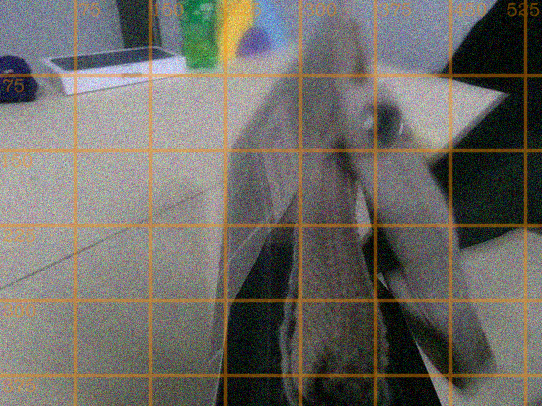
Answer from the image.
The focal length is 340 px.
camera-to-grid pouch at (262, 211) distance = 5.5 inches
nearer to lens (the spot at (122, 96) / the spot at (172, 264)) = the spot at (172, 264)
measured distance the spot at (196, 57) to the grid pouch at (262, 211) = 19.4 inches
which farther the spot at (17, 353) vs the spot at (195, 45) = the spot at (195, 45)
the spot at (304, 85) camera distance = 5.1 inches
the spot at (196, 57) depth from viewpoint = 21.7 inches
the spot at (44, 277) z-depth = 7.4 inches
